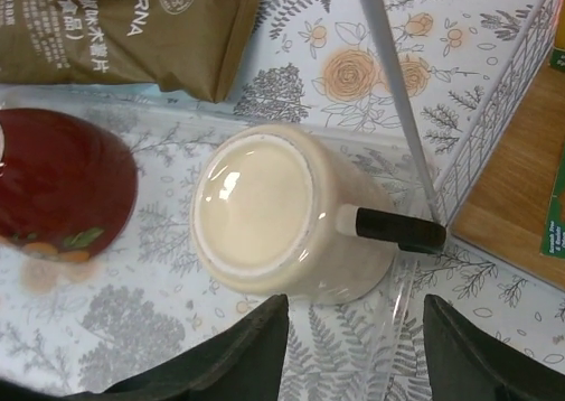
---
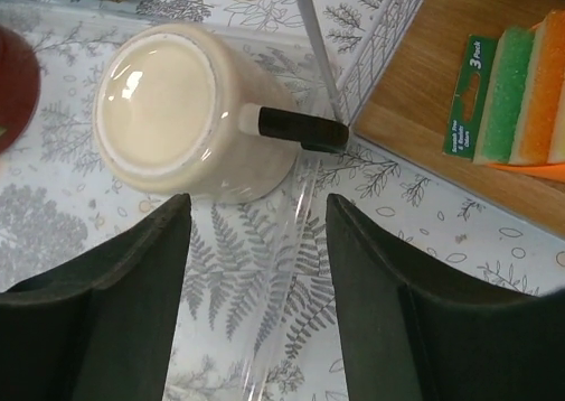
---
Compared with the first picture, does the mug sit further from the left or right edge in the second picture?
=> right
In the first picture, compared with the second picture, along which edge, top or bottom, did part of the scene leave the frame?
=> bottom
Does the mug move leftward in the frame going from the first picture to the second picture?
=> yes
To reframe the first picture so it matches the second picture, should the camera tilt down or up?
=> down
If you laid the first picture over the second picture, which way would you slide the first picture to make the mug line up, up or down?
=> up
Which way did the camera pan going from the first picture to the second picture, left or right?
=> right
